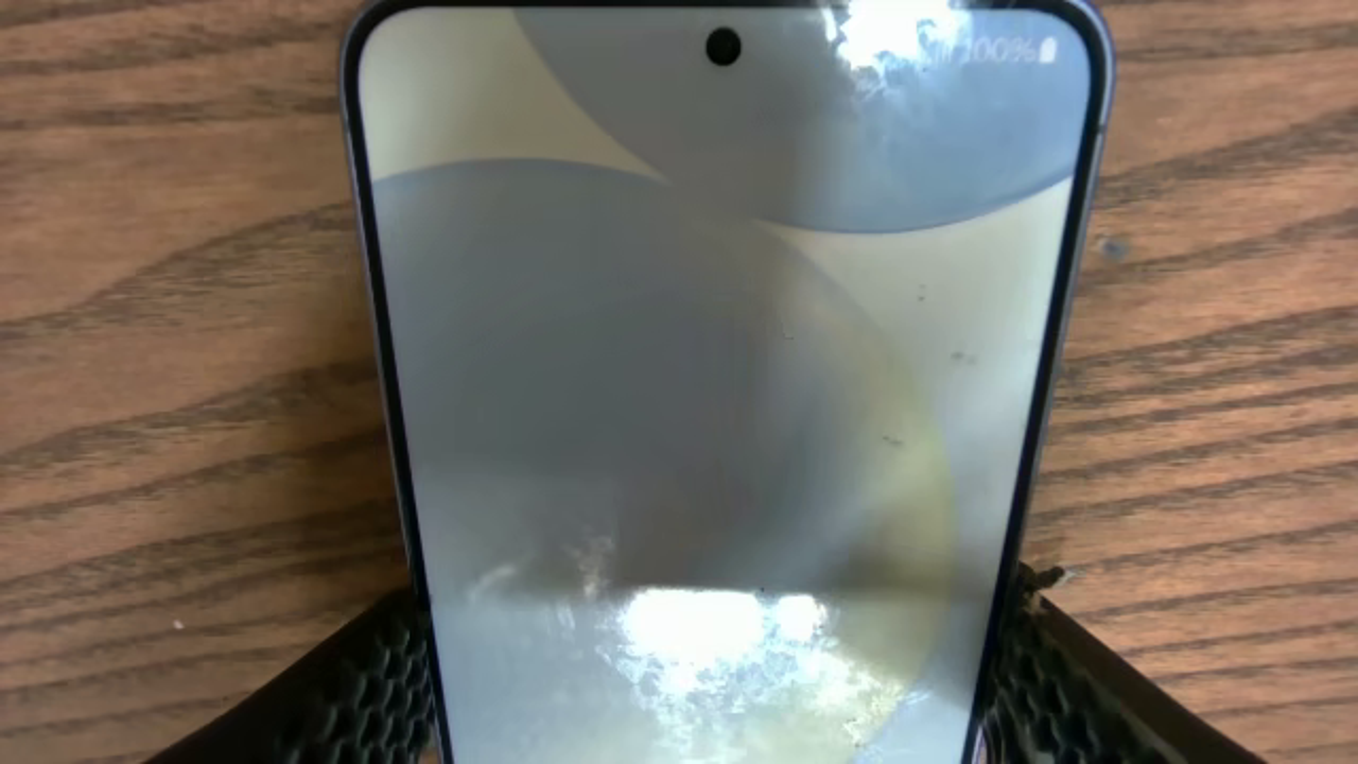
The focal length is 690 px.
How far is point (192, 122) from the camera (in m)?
0.076
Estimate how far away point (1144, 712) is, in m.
0.062
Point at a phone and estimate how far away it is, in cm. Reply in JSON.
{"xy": [724, 209], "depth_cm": 6.9}
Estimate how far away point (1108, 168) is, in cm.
7.7
